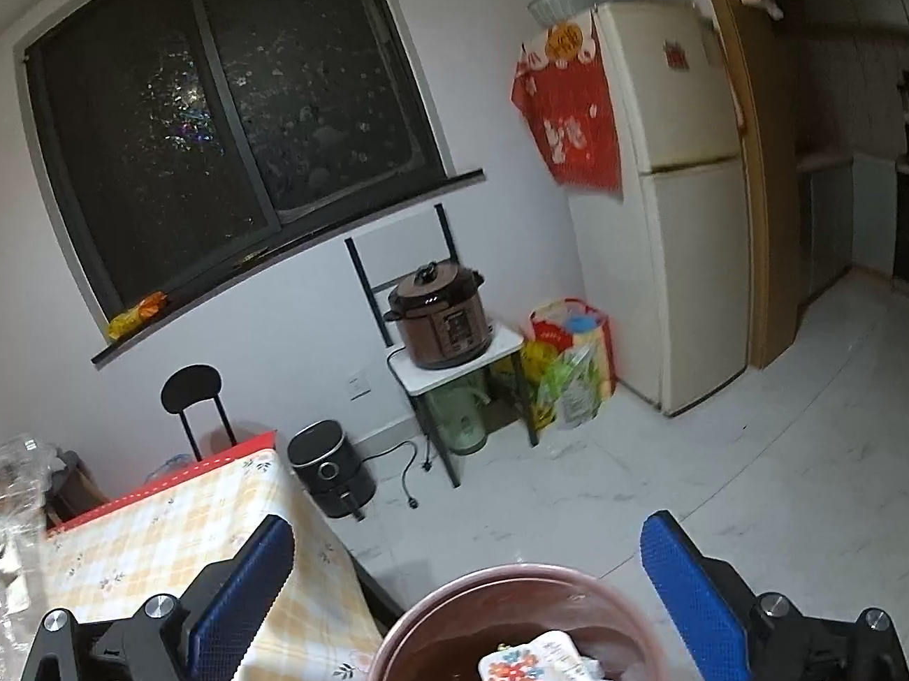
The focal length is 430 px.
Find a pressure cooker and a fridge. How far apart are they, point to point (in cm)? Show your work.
Pressure cooker: at (437, 304), depth ≈ 118.2 cm
Fridge: at (666, 248), depth ≈ 110.0 cm
Difference across the image ≈ 68.2 cm
Depth difference = 118.2 − 110.0 = 8.2 cm
Distance = √(difference across the image² + depth difference²) = √(68.2² + 8.2²) = 68.7 cm
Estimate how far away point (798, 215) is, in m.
1.21
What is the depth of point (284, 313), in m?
1.41
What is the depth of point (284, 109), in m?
1.21
